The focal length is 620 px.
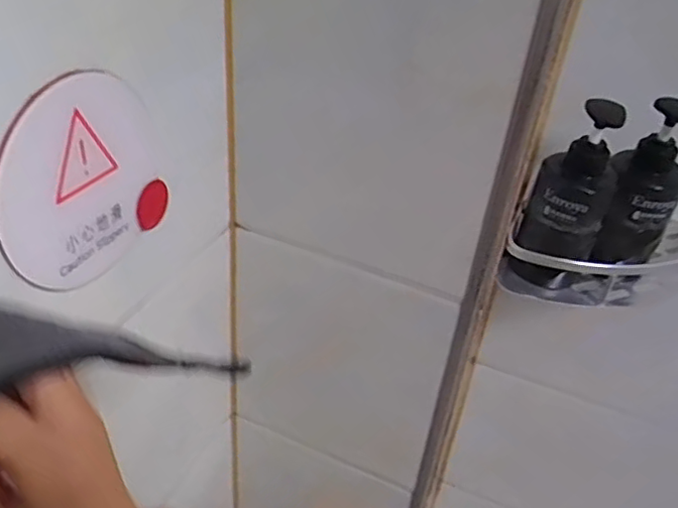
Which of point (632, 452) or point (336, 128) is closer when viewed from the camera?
point (336, 128)

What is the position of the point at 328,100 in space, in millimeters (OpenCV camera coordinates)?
(-9, -136, 553)

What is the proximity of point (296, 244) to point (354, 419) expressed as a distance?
248 millimetres

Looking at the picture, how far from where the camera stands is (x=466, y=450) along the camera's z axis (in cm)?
111.5

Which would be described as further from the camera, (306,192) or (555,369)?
(555,369)

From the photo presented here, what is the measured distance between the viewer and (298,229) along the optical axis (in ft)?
2.060

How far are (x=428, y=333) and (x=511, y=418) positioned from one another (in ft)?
1.570

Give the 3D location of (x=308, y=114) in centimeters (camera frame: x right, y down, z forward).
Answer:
(-2.8, -12.8, 57.0)

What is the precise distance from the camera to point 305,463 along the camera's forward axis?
801 mm

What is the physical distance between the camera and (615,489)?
3.423 ft

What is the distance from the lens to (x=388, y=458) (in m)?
0.763

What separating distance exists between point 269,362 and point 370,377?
0.126m

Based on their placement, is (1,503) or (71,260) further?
(71,260)

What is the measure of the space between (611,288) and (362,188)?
272 mm

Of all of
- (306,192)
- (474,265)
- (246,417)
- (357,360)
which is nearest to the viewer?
(474,265)

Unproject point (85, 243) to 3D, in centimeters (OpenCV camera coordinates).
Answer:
(-17.8, -0.7, 43.8)

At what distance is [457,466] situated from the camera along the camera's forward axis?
3.749 ft

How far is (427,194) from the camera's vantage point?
0.544m

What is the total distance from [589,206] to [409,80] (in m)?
0.200

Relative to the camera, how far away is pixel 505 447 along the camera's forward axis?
1.073 m

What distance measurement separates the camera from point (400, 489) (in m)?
0.775

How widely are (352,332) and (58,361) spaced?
0.424 meters

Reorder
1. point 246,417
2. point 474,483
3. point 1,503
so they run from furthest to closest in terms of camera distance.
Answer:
point 474,483 → point 246,417 → point 1,503
